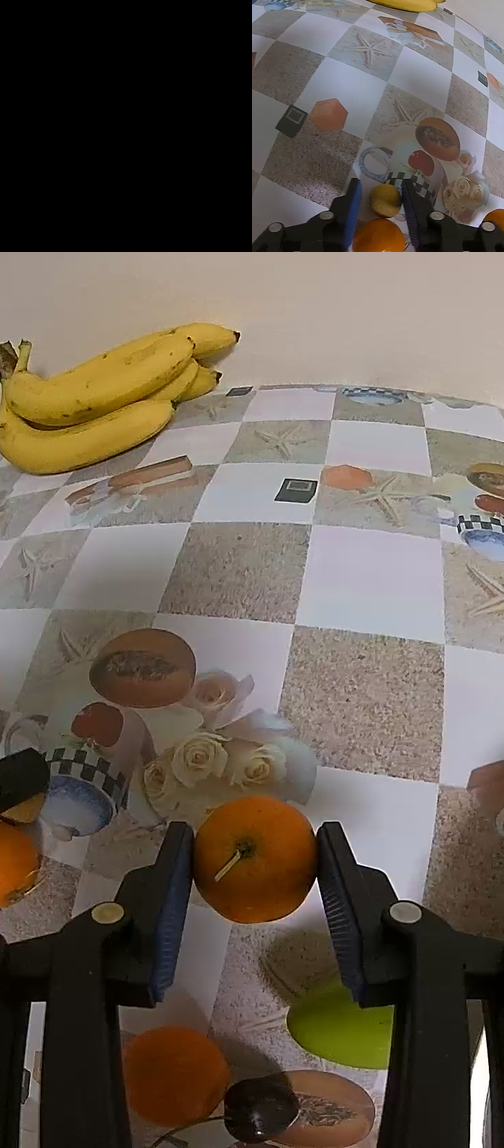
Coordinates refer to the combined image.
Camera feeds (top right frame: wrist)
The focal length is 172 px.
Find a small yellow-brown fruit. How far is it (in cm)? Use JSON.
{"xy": [385, 200], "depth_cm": 11.1}
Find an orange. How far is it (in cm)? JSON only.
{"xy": [378, 243], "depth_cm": 9.2}
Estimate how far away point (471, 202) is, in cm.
15.2
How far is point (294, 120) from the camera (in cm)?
13.0
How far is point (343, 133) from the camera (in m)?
0.138
